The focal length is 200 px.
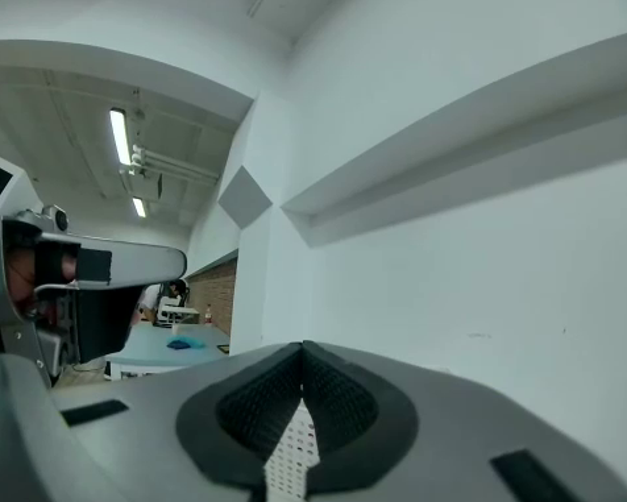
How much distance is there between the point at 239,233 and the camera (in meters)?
1.250

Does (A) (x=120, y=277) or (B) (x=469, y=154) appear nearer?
(A) (x=120, y=277)

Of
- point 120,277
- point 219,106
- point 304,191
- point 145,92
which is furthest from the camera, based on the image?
point 145,92

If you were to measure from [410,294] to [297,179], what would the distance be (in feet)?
1.737

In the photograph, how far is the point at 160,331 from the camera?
1.239 m

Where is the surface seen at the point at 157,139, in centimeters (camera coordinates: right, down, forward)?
(-225.4, -164.4, 218.8)

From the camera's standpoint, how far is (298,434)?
237 millimetres

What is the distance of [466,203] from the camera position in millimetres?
397

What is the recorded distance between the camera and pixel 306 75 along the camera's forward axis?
84.5 centimetres

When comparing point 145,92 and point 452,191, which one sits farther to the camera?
point 145,92

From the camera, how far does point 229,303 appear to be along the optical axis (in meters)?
1.604

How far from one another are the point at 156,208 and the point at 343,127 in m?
5.200

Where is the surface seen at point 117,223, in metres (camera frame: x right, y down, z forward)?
(-4.920, -0.701, 3.708)

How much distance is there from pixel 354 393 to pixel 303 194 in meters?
0.657

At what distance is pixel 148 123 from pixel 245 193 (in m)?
2.640

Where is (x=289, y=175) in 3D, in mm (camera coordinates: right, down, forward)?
(-95, -300, 759)

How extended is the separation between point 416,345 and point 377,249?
283 mm

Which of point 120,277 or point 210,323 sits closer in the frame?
point 120,277

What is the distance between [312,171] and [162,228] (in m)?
5.500

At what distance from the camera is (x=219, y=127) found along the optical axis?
6.642 ft

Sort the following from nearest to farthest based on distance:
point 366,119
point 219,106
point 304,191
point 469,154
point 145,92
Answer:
1. point 469,154
2. point 366,119
3. point 304,191
4. point 219,106
5. point 145,92

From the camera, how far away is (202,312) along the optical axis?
2.525 meters

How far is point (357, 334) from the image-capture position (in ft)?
1.870
